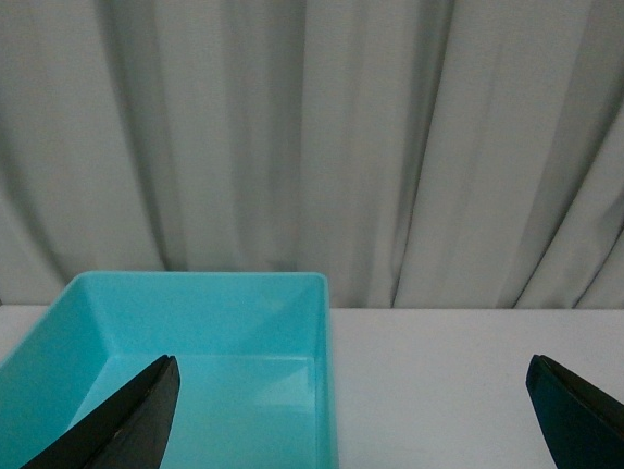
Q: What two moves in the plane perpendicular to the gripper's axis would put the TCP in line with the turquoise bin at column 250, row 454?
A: 5.6 centimeters left, 24.9 centimeters down
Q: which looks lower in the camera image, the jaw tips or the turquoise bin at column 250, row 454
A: the turquoise bin at column 250, row 454
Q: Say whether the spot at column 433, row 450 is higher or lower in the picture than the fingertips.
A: lower
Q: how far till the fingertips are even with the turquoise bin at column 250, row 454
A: 15.9 centimeters
